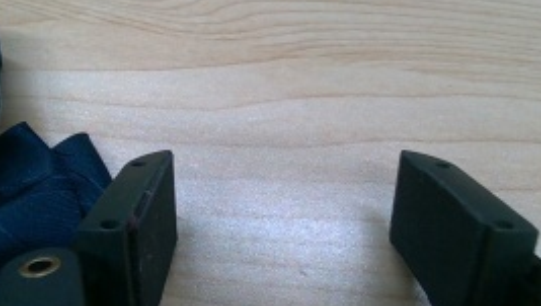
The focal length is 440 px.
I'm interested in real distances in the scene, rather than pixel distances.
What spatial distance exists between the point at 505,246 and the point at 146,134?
0.296 ft

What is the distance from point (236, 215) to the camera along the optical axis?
0.111 meters

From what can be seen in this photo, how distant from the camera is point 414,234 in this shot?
87mm

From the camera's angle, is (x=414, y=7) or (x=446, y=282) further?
(x=414, y=7)

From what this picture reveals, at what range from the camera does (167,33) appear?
0.142m

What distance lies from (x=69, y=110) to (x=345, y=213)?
0.271ft

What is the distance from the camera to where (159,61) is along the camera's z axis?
0.135 meters

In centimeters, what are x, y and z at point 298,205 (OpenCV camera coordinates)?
(0.7, 1.4, 11.4)

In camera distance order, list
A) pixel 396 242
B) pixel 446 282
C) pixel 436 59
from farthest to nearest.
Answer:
pixel 436 59 → pixel 396 242 → pixel 446 282

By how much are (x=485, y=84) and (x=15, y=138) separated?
13.2 centimetres

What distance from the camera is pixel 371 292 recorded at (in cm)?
10.3

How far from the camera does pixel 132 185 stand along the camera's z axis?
0.078 meters

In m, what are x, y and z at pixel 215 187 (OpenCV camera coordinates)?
(-0.014, 0.009, 0.115)

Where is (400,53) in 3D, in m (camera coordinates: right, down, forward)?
(0.040, -0.031, 0.141)

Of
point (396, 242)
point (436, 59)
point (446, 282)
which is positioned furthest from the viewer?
point (436, 59)

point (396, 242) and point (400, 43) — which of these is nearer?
point (396, 242)

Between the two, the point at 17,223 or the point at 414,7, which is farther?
the point at 414,7

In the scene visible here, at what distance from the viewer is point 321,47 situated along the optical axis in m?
0.141

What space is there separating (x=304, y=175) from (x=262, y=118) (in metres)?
0.021

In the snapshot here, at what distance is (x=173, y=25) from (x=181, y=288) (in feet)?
0.280

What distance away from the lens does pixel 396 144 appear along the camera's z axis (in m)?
0.124

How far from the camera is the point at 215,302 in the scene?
3.94 inches

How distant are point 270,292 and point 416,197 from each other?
40mm
